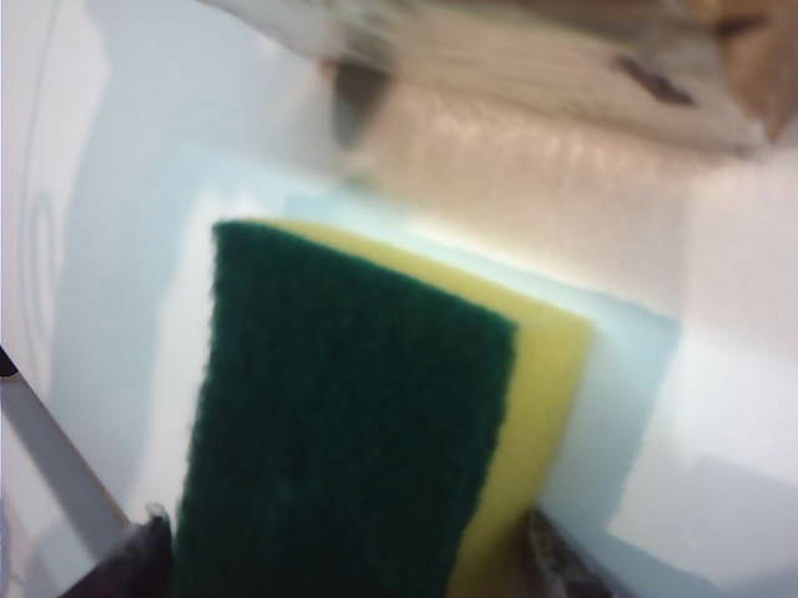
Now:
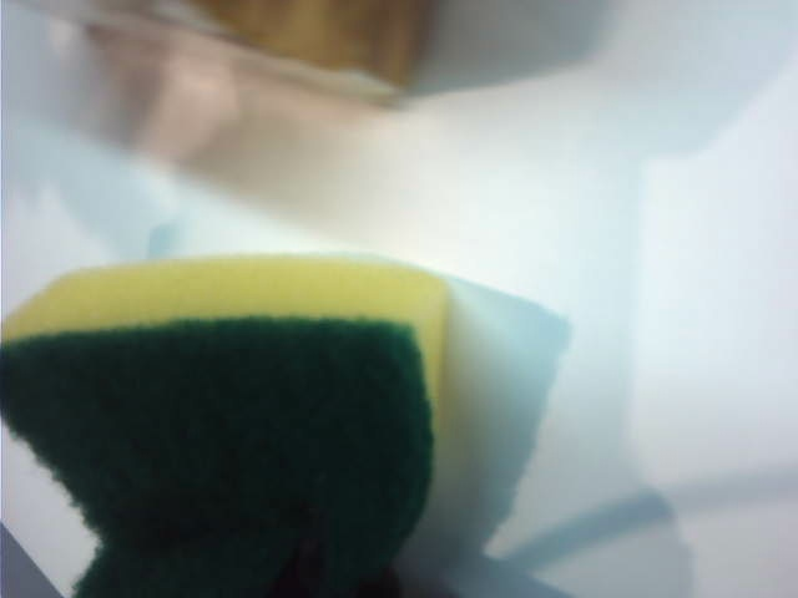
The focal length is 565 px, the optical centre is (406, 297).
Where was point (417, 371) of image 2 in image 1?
moved
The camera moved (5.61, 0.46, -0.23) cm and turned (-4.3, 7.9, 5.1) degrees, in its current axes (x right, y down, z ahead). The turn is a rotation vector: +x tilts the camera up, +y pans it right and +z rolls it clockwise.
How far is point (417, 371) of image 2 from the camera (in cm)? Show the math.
Same point in image 1: it moved, so can't triangulate
Estimated depth ~ 9.0 cm
